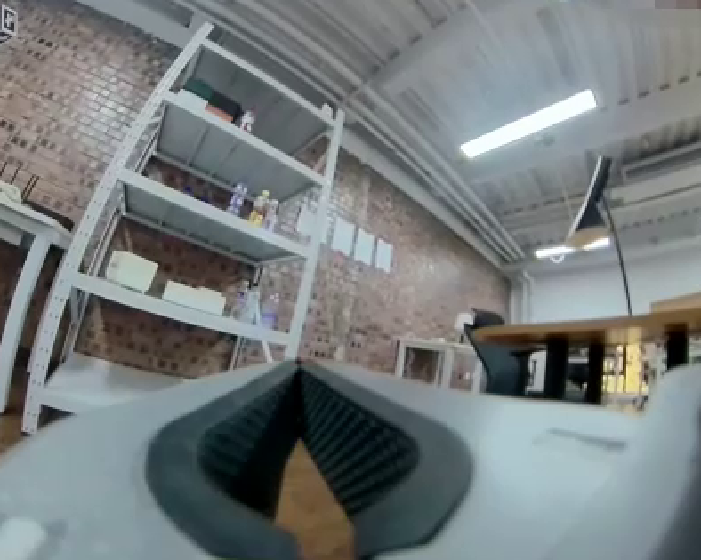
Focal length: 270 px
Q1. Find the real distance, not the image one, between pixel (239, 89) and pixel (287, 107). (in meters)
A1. 0.30 m.

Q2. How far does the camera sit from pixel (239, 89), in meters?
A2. 1.18 m.

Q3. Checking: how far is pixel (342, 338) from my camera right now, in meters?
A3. 2.18 m.

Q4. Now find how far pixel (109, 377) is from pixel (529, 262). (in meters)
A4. 5.74 m.

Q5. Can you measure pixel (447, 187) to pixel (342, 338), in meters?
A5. 1.89 m.

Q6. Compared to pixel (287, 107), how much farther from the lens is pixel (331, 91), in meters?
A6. 0.62 m.

